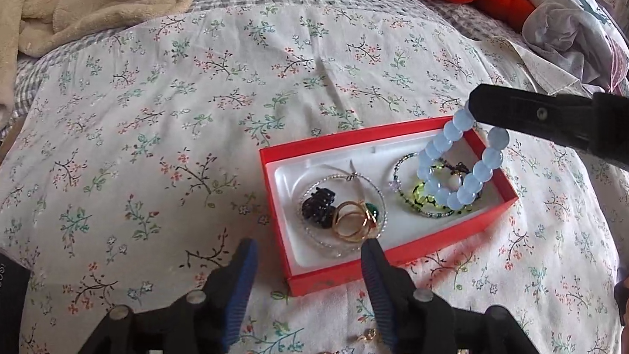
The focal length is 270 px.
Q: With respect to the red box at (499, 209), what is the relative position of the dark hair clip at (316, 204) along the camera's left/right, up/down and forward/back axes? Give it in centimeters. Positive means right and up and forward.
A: -13.5, 0.6, 0.8
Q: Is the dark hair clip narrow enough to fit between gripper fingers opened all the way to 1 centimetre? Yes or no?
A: No
